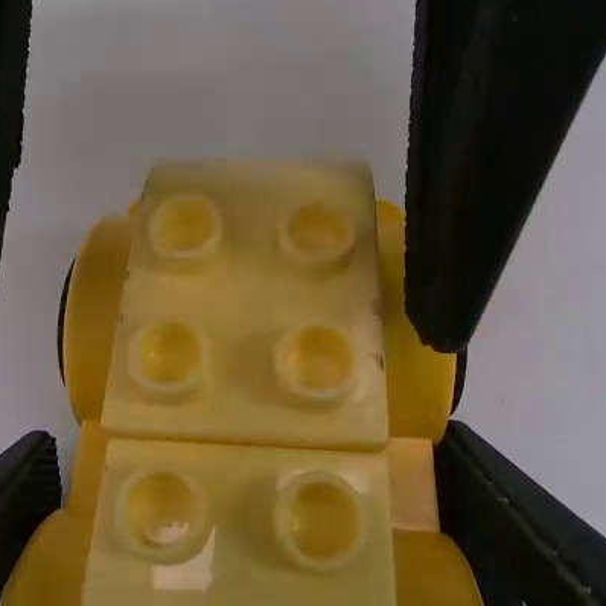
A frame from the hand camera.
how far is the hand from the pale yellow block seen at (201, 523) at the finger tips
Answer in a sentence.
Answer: From the end effector fingertips to the pale yellow block seen at (201, 523) it is 3.4 cm.
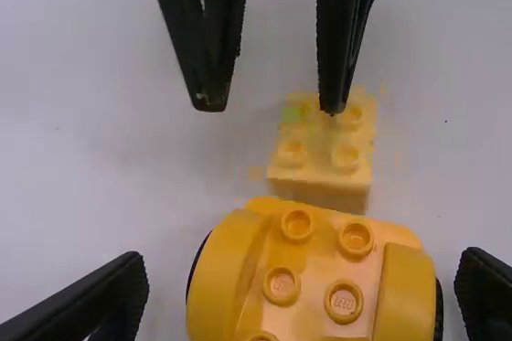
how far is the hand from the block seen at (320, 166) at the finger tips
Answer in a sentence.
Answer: From the end effector fingertips to the block seen at (320, 166) it is 3.1 cm.
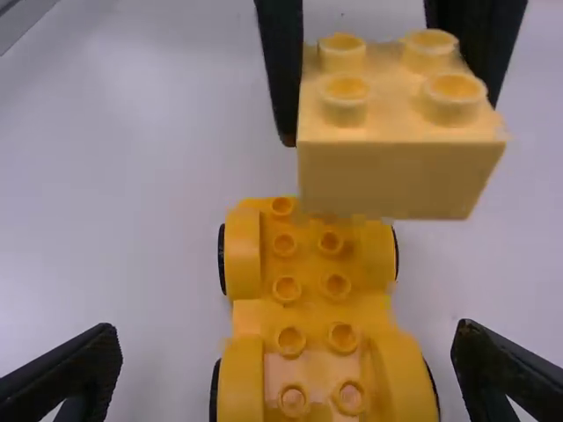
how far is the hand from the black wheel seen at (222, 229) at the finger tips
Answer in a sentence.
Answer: From the end effector fingertips to the black wheel seen at (222, 229) it is 4.4 cm.
